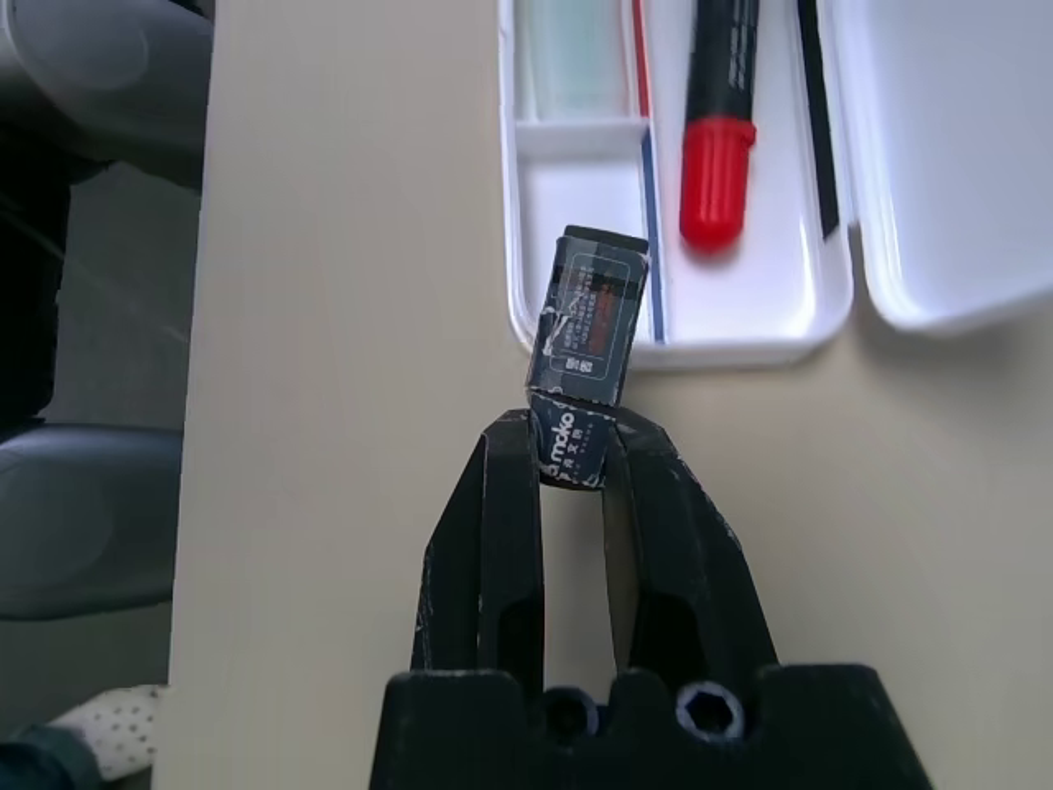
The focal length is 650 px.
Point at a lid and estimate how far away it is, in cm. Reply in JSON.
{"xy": [945, 97], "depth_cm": 14.5}
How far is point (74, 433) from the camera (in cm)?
30.4
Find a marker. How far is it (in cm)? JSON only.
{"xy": [718, 124], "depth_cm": 16.6}
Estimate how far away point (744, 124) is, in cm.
16.6
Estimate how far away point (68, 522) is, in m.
0.289
